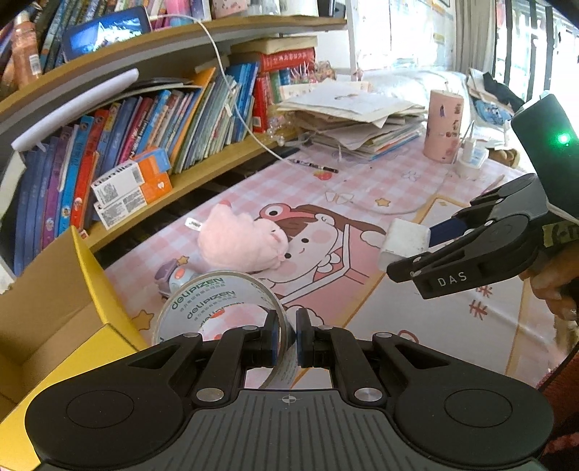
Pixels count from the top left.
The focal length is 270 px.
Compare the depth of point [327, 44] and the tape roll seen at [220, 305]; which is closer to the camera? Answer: tape roll seen at [220, 305]
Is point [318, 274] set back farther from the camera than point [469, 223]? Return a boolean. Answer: true
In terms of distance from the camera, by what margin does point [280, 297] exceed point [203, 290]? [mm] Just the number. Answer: 147
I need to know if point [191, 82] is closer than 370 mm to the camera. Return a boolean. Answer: false
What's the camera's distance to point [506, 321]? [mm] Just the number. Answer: 236
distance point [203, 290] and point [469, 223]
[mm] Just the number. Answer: 224
